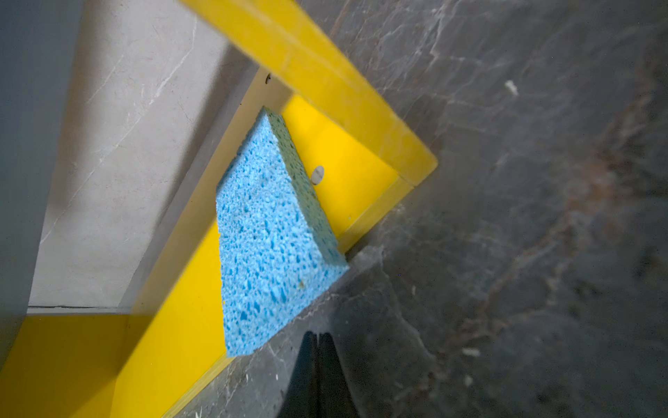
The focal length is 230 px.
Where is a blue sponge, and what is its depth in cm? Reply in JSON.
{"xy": [281, 260], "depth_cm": 9.8}
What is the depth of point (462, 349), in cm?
6.9
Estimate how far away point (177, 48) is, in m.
0.298
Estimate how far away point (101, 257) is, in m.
0.517
